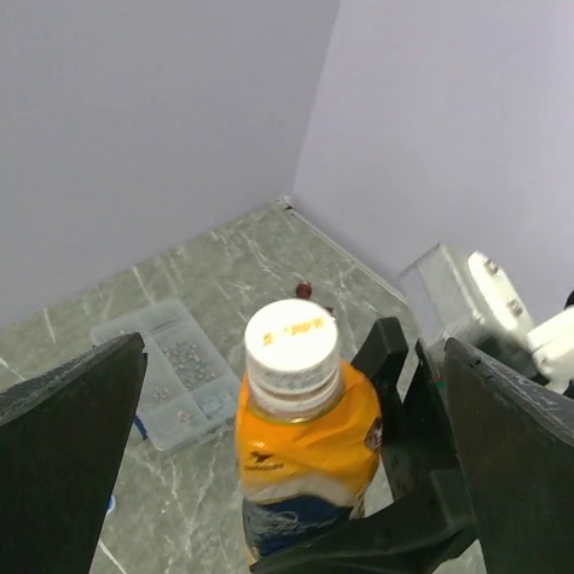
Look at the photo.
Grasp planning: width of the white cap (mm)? Probably around 29 mm.
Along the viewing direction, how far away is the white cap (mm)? Somewhere near 162 mm.
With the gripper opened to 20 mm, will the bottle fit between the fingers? no
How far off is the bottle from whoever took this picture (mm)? 176 mm.
